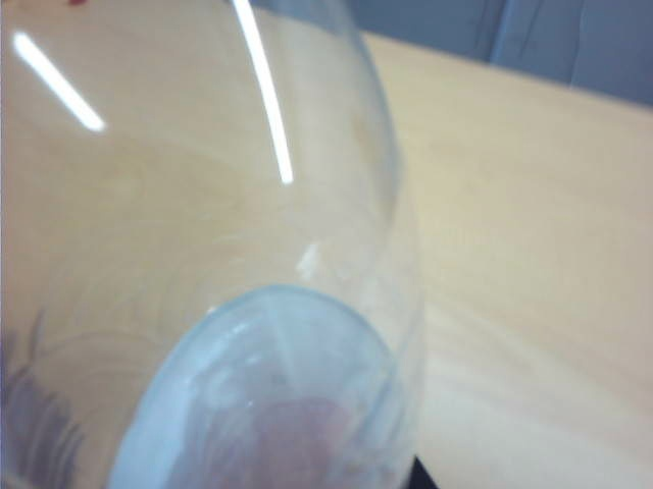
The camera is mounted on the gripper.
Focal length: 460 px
Operator: Depth to the bottle at (205, 256), please. [centimetres] Return JSON.
Robot: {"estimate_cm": 33.0}
Operator: Depth to pixel (94, 194), please. [centimetres] Return JSON.
Robot: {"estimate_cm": 37.4}
Operator: Depth to pixel (608, 332), please. [centimetres] Return JSON.
Robot: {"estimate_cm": 28.9}
Operator: Depth to pixel (414, 130), please. [centimetres] Return JSON.
Robot: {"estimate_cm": 45.1}
Operator: Depth to pixel (447, 294), please. [centimetres] Return JSON.
Robot: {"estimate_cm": 30.8}
Operator: Depth to pixel (609, 261), please. [centimetres] Return JSON.
Robot: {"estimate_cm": 33.3}
Operator: More than 50 cm between the camera and pixel (574, 332)? Return JSON.
Robot: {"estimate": false}
Operator: Is pixel (510, 352) more than 16 cm from where the picture was taken? Return JSON.
Robot: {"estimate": true}
